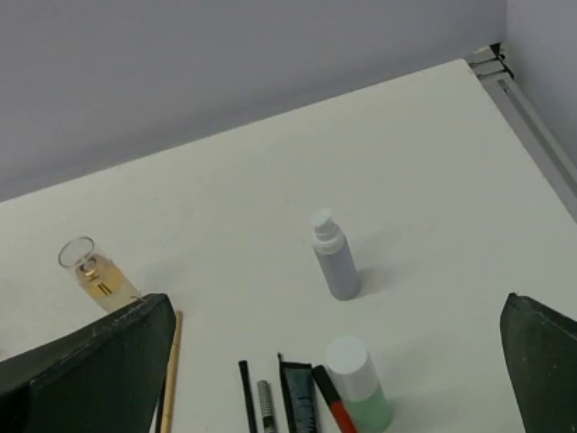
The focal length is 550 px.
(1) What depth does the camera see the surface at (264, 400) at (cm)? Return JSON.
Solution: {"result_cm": 47.9}
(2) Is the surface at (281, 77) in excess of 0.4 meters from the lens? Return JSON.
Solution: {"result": true}
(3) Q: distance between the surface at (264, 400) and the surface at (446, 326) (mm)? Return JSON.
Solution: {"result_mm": 174}
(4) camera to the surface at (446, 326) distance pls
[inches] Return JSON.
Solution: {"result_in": 19.0}
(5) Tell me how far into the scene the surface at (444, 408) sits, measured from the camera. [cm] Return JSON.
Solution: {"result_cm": 43.6}
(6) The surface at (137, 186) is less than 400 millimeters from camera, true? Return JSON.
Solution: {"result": false}
